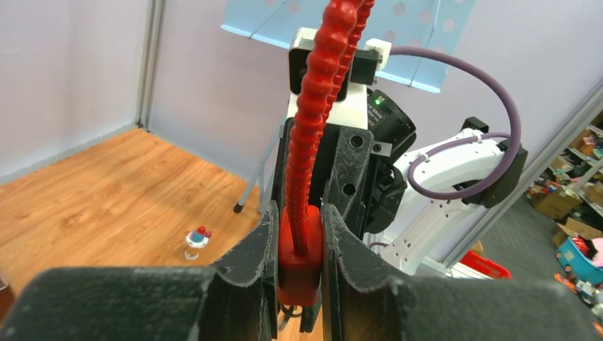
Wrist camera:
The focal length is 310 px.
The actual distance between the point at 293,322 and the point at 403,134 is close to 45.0 cm.
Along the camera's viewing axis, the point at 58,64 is 61.7 cm out.
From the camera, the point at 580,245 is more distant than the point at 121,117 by 231.8 cm.
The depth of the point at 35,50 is 56.4 cm.
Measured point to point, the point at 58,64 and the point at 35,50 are 5.4 cm apart.
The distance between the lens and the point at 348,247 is 9.3 cm.
